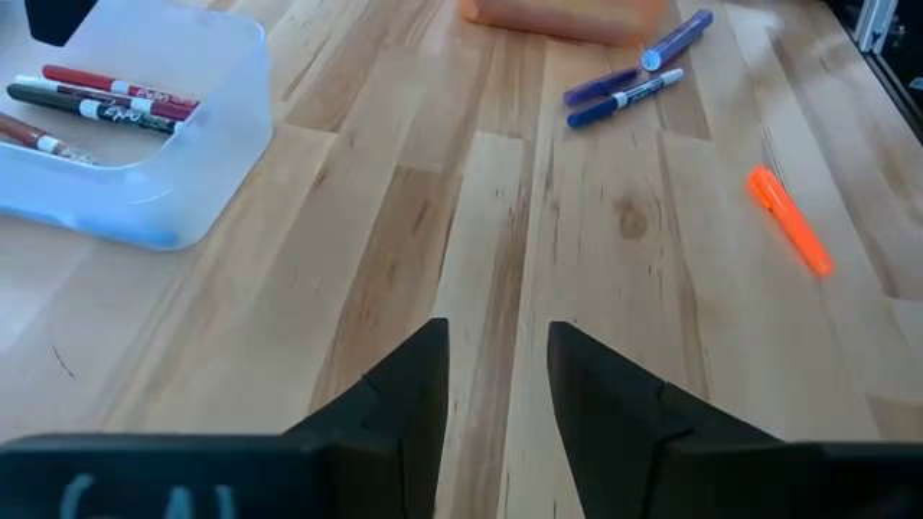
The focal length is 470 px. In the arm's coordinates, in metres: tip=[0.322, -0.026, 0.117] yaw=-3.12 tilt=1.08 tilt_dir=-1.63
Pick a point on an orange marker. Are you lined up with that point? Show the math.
Orange marker: pixel (767, 189)
Where the gripper would land if it went straight down: (455, 486)
Error right in the image ≈ 0.207 m
Error up in the image ≈ 0.185 m
Image right, in the arm's axes = (cos(yaw), sin(yaw)) = (cos(-3.12), sin(-3.12)) = (-1.000, -0.022)
Image up, in the arm's axes = (-sin(yaw), cos(yaw)) = (0.022, -1.000)
Move = error right * image right + error up * image up = 0.207 * (-1.000, -0.022) + 0.185 * (0.022, -1.000) = (-0.203, -0.190) m
New position = tip + move = (0.322, -0.026) + (-0.203, -0.190) = (0.119, -0.216) m
Distance to move = sqrt((-0.203)^2 + (-0.190)^2) = 0.278 m
Lined up (within 0.02 m)? 0.278 >= 0.02, so no
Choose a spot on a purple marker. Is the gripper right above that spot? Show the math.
Purple marker: pixel (610, 84)
Where the gripper would land if it went straight down: (455, 486)
Error right in the image ≈ 0.119 m
Error up in the image ≈ 0.297 m
Image right, in the arm's axes = (cos(yaw), sin(yaw)) = (cos(-3.12), sin(-3.12)) = (-1.000, -0.022)
Image up, in the arm's axes = (-sin(yaw), cos(yaw)) = (0.022, -1.000)
Move = error right * image right + error up * image up = 0.119 * (-1.000, -0.022) + 0.297 * (0.022, -1.000) = (-0.112, -0.300) m
New position = tip + move = (0.322, -0.026) + (-0.112, -0.300) = (0.210, -0.326) m
Distance to move = sqrt((-0.112)^2 + (-0.300)^2) = 0.320 m
Lined up (within 0.02 m)? 0.320 >= 0.02, so no
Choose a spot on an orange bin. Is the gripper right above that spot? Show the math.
Orange bin: pixel (620, 29)
Where the gripper would land if it went straight down: (455, 486)
Error right in the image ≈ 0.137 m
Error up in the image ≈ 0.365 m
Image right, in the arm's axes = (cos(yaw), sin(yaw)) = (cos(-3.12), sin(-3.12)) = (-1.000, -0.022)
Image up, in the arm's axes = (-sin(yaw), cos(yaw)) = (0.022, -1.000)
Move = error right * image right + error up * image up = 0.137 * (-1.000, -0.022) + 0.365 * (0.022, -1.000) = (-0.129, -0.368) m
New position = tip + move = (0.322, -0.026) + (-0.129, -0.368) = (0.193, -0.394) m
Distance to move = sqrt((-0.129)^2 + (-0.368)^2) = 0.390 m
Lined up (within 0.02 m)? 0.390 >= 0.02, so no
